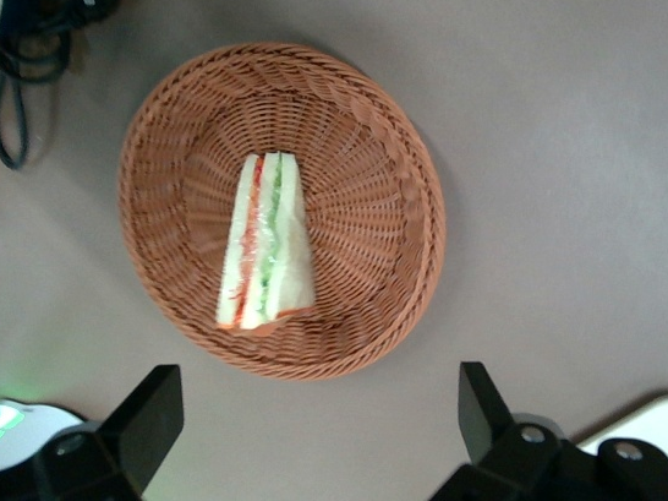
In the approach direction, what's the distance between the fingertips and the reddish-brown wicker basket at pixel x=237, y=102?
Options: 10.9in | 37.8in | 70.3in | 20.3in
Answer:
10.9in
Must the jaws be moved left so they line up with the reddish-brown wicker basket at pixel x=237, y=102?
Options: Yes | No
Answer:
Yes
